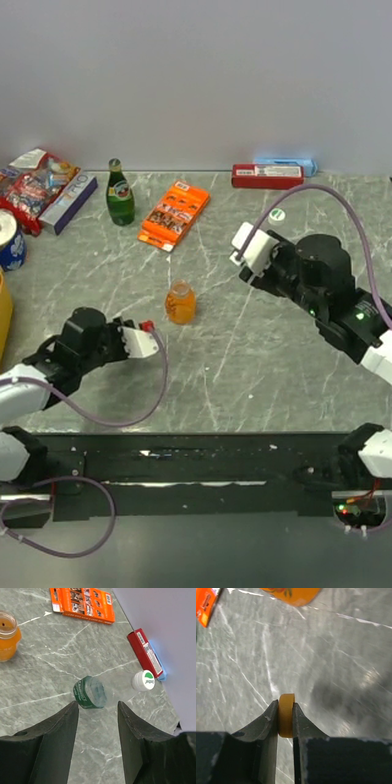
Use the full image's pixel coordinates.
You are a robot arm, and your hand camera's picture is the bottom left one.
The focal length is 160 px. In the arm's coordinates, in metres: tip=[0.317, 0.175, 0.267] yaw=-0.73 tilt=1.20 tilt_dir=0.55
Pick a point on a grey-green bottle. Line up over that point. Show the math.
Grey-green bottle: at (92, 693)
Where the gripper would land: (32, 714)
Error right in the image ≈ 0.097 m
Error up in the image ≈ 0.045 m
Image right, in the arm's axes = (cos(yaw), sin(yaw)) = (cos(-0.73), sin(-0.73)) = (0.745, -0.667)
Image up, in the arm's axes = (-sin(yaw), cos(yaw)) = (0.667, 0.745)
Move = error right × image right + error up × image up = 0.097 × (0.745, -0.667) + 0.045 × (0.667, 0.745) = (0.102, -0.031) m
Goal = tip + move = (0.317, 0.175) + (0.102, -0.031) = (0.419, 0.144) m
Distance to move = √(0.102² + (-0.031)²) = 0.107 m
Lined up before the move (within 0.02 m)? 0.107 ≥ 0.02, so no
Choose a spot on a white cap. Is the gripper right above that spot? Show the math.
White cap: at (145, 680)
Where the gripper would land: (32, 714)
Error right in the image ≈ 0.109 m
Error up in the image ≈ 0.048 m
Image right, in the arm's axes = (cos(yaw), sin(yaw)) = (cos(-0.73), sin(-0.73)) = (0.745, -0.667)
Image up, in the arm's axes = (-sin(yaw), cos(yaw)) = (0.667, 0.745)
Move = error right × image right + error up × image up = 0.109 × (0.745, -0.667) + 0.048 × (0.667, 0.745) = (0.113, -0.037) m
Goal = tip + move = (0.317, 0.175) + (0.113, -0.037) = (0.430, 0.138) m
Distance to move = √(0.113² + (-0.037)²) = 0.119 m
Lined up (within 0.02 m)? 0.119 ≥ 0.02, so no
